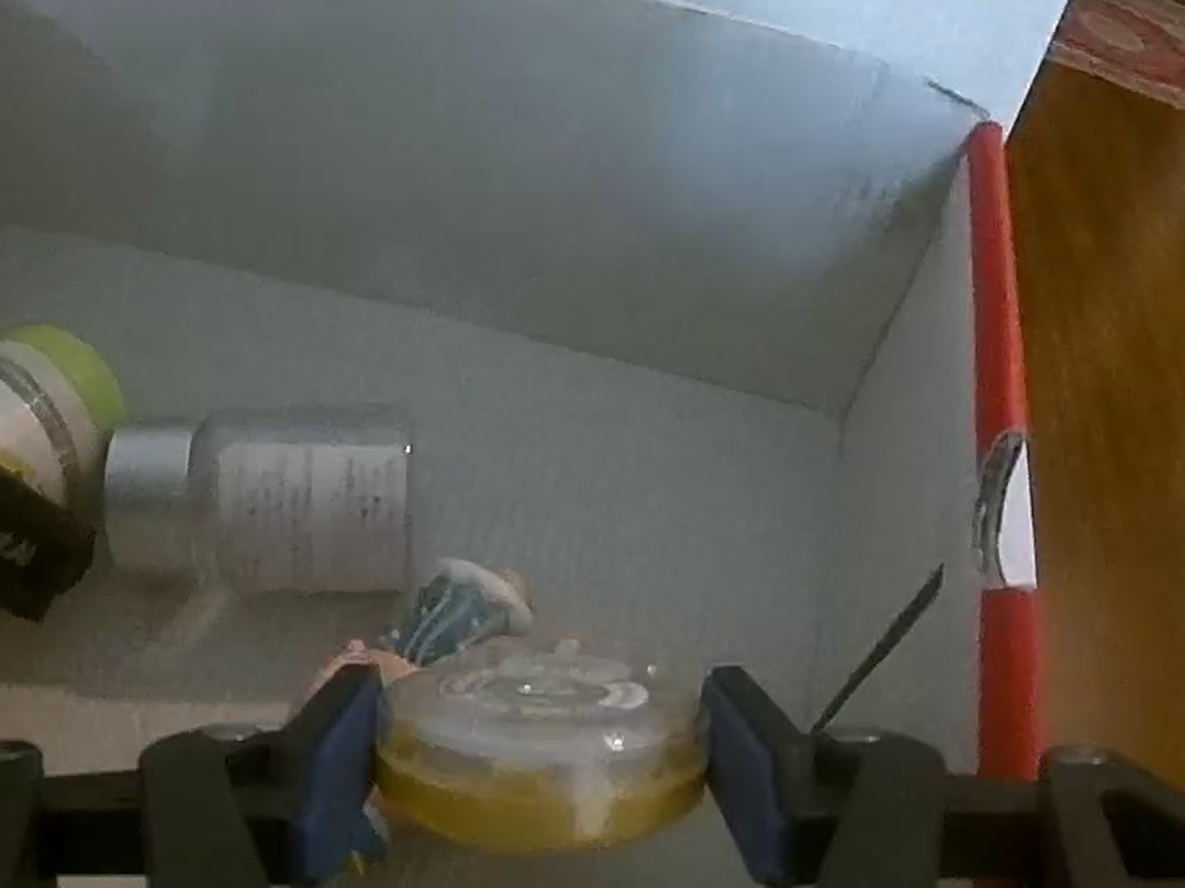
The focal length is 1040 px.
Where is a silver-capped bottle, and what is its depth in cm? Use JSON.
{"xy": [275, 493], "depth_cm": 20.9}
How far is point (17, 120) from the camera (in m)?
0.27
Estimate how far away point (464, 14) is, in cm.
22.2
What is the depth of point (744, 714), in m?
0.11
